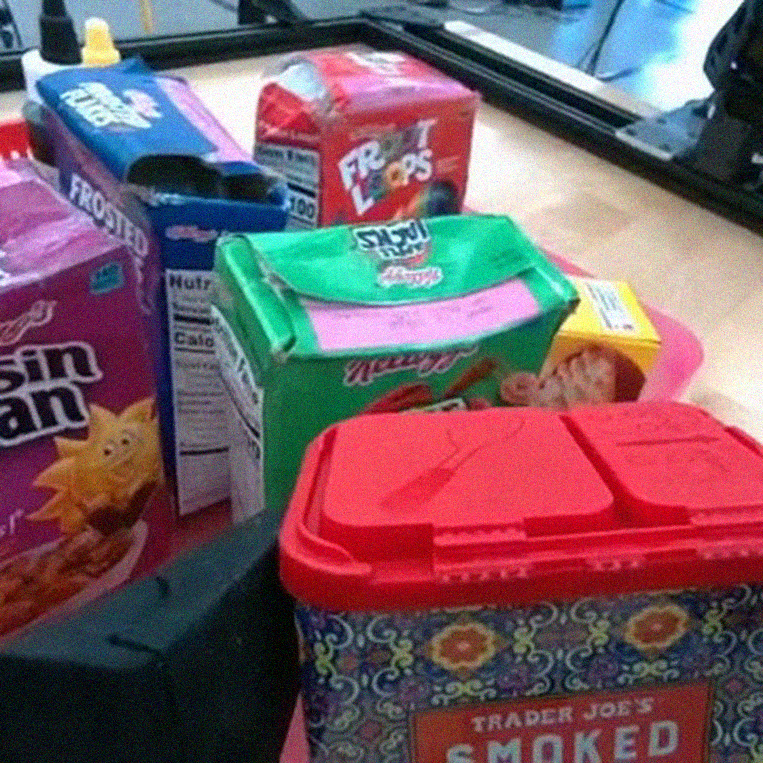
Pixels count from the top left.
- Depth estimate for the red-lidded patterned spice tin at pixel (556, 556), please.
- Around 7.2cm
